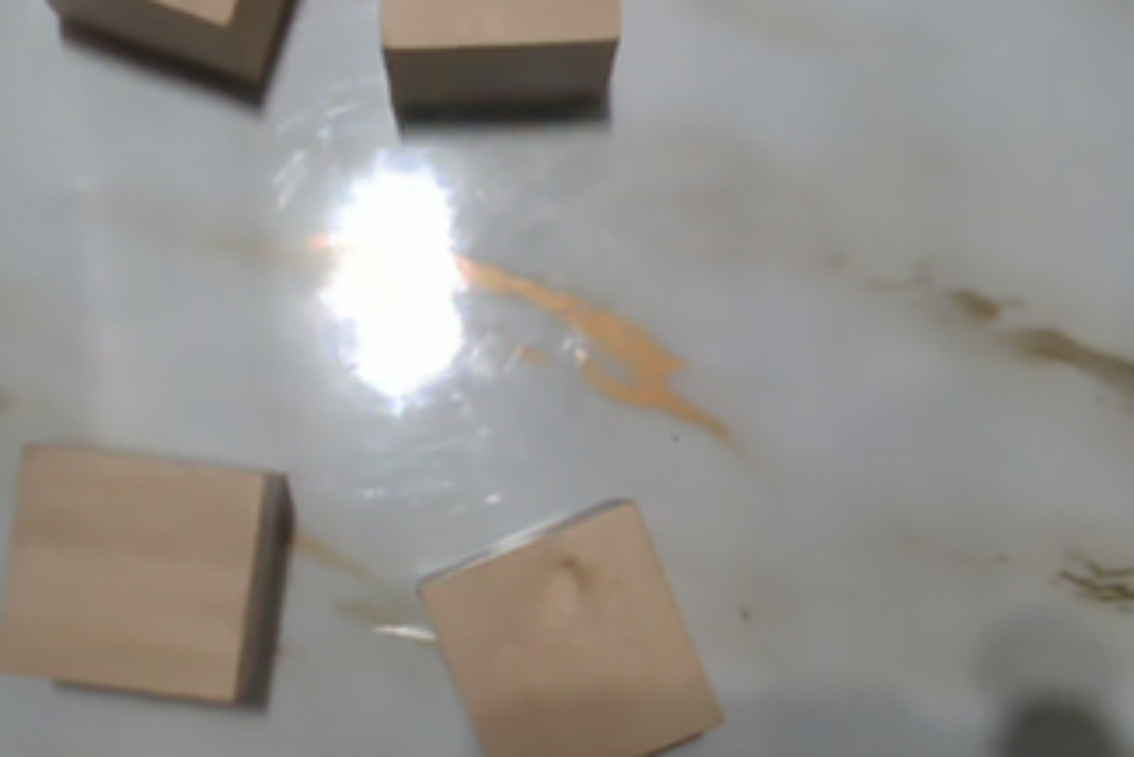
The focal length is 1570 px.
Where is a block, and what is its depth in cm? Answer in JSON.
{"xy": [560, 626], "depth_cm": 32.2}
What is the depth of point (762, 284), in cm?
36.8
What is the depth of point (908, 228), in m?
0.37
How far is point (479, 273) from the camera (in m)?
0.37
